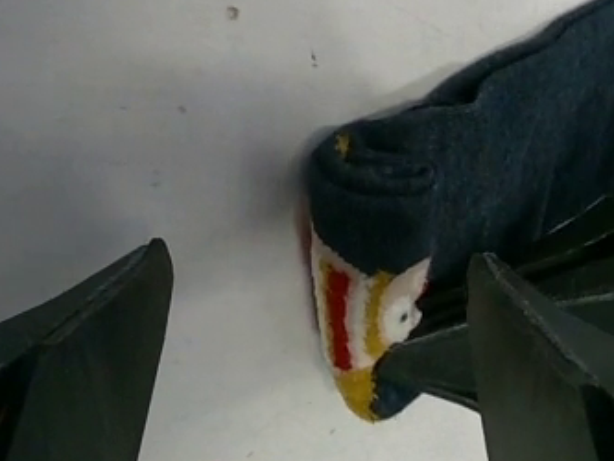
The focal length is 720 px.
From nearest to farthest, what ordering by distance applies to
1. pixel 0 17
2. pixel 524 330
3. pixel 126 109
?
pixel 524 330, pixel 0 17, pixel 126 109

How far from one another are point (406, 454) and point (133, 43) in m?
0.195

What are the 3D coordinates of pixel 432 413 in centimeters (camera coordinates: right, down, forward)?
(4.8, 6.9, 27.6)

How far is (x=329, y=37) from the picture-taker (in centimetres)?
17.0

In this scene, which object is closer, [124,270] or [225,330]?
[124,270]

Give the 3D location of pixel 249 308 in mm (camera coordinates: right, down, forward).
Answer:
(-15, 20, 192)

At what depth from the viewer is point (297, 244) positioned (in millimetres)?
193

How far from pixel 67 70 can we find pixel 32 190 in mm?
24

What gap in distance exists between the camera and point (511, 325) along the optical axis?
0.111 meters

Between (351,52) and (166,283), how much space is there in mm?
72

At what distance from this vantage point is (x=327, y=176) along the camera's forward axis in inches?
7.00

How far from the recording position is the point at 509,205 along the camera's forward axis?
0.743 ft

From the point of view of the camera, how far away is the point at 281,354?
0.679 ft

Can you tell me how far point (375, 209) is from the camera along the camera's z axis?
0.174 meters

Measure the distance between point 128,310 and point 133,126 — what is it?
43mm

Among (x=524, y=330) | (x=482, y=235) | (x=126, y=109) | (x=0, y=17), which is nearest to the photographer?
(x=524, y=330)

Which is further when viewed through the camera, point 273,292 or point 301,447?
point 301,447

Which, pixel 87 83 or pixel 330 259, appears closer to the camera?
pixel 87 83

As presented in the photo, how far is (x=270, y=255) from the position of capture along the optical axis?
18.8 cm

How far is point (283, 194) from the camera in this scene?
0.596ft

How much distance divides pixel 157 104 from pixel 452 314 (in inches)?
4.04

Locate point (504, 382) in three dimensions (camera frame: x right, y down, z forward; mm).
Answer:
(32, 24, 116)
